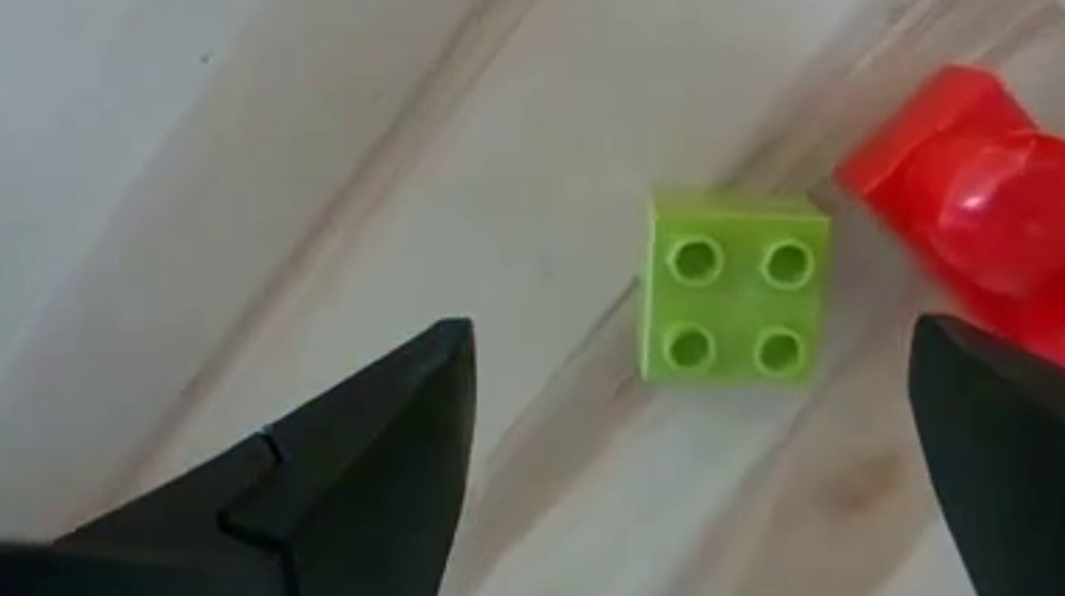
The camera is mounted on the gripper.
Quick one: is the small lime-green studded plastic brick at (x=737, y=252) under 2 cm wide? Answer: Nope.
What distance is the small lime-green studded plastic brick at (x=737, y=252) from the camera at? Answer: The small lime-green studded plastic brick at (x=737, y=252) appears at a camera distance of 161 mm.
